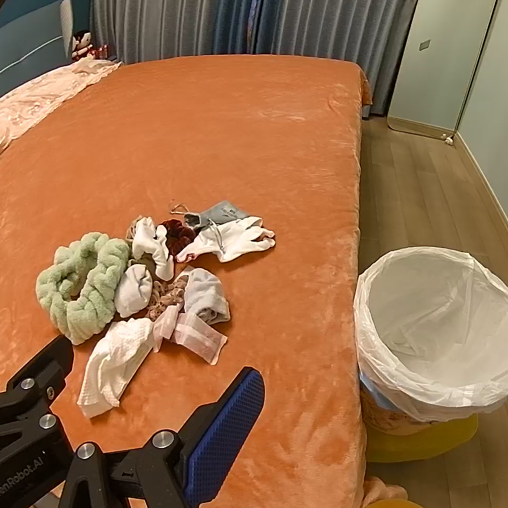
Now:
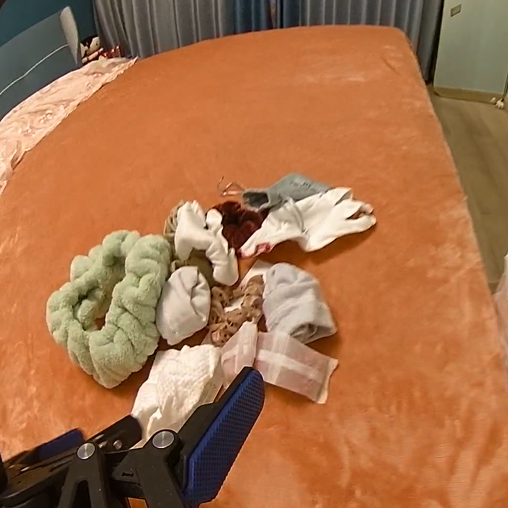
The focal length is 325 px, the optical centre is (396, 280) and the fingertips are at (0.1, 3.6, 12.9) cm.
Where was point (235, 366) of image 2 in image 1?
[160, 332]
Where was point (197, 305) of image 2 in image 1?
[142, 291]
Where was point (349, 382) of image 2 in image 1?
[233, 353]
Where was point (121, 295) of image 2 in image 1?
[93, 277]
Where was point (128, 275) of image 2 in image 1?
[99, 265]
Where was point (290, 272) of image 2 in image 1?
[203, 274]
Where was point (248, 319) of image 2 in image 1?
[173, 303]
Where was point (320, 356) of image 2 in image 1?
[215, 332]
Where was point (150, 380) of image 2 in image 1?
[105, 337]
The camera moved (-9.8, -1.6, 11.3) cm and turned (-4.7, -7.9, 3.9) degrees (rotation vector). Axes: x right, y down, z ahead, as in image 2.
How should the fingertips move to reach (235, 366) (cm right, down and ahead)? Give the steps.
Match in image 1: (160, 332)
Lens distortion: too large to triangulate
Depth: about 21.7 cm
Right of the camera: about -12.2 cm
Down from the camera: about 6.5 cm
Offset = (right, down, depth) - fingertips = (-12.2, 6.5, 21.7) - (0.1, 3.6, 12.9) = (-12.3, 2.9, 8.8) cm
Between the fingers? no
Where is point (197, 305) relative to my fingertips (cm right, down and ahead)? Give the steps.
Match in image 1: (142, 291)
Lens distortion: too large to triangulate
Depth: about 24.3 cm
Right of the camera: about -17.3 cm
Down from the camera: about 2.2 cm
Offset = (right, down, depth) - fingertips = (-17.3, 2.2, 24.3) - (0.1, 3.6, 12.9) = (-17.4, -1.4, 11.4) cm
Between the fingers? no
